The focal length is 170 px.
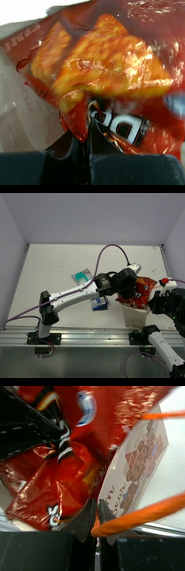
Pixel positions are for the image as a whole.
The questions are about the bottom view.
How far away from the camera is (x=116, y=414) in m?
0.131

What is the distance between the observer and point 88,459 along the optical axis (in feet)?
0.460

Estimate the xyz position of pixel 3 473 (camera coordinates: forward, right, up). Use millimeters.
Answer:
(164, -84, 4)

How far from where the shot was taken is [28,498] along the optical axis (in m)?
0.147

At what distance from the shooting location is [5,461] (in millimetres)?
157

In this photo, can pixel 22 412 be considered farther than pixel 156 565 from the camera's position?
Yes

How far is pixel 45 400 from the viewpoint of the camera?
0.147 m

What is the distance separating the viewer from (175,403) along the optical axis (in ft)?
1.288

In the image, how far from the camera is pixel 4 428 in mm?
126

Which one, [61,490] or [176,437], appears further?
[176,437]

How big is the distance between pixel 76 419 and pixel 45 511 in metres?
0.079

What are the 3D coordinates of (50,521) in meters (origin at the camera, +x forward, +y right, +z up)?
(0.138, -0.034, -0.035)

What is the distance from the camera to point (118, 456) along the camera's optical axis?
144mm

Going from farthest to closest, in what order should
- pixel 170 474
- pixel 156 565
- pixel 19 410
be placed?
pixel 170 474
pixel 19 410
pixel 156 565

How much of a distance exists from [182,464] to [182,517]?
0.122 meters

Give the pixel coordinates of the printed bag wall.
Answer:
(141, 467)

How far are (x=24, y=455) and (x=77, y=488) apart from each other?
2.45 inches

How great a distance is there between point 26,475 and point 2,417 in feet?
0.197
